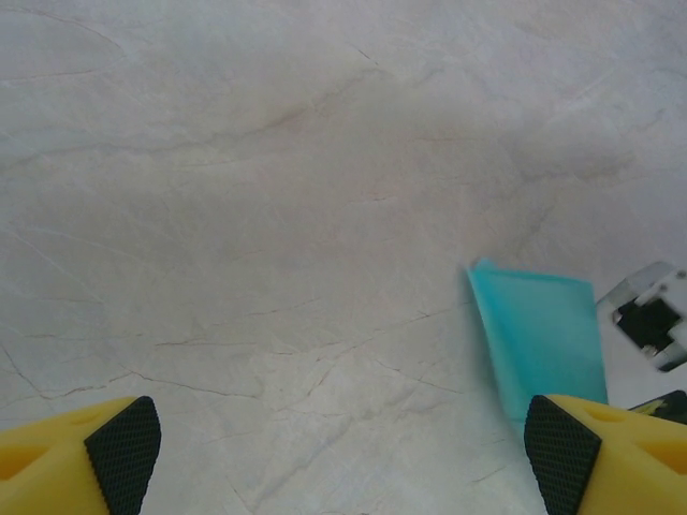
Is it more than 0.36m from the camera to the point at column 283, row 216? Reply YES or NO.
Answer: NO.
Looking at this photo, what's the depth of the paper plane at pixel column 540, row 335, in meters?
Answer: 0.271m.
Please compute the straight-line distance between the paper plane at pixel column 540, row 335 and the point at column 25, row 71. Answer in meters.
Answer: 0.333m.
